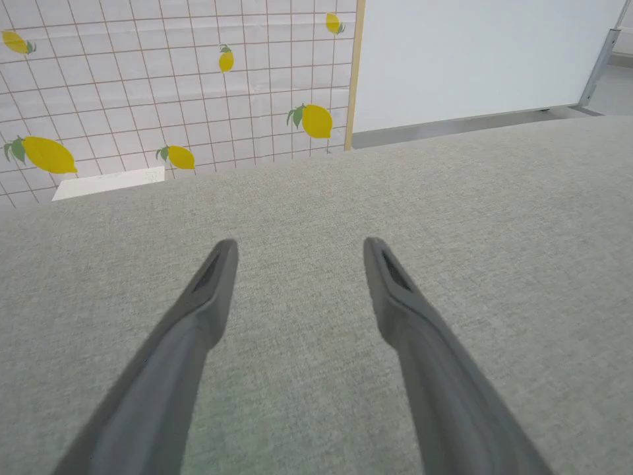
Can you tell me whether the lemon-patterned wall @ [97, 98] or the spot at [500, 104] is closer to the camera? Answer: lemon-patterned wall @ [97, 98]
How far would I have to move to get from the spot at [33, 230] to the lemon-patterned wall @ [97, 98] in a straight line, in metres? Just the number. Answer: 0.524
How far away does the spot at [140, 63] sit from the point where this was shot, in metres? Just the number. Answer: 0.571
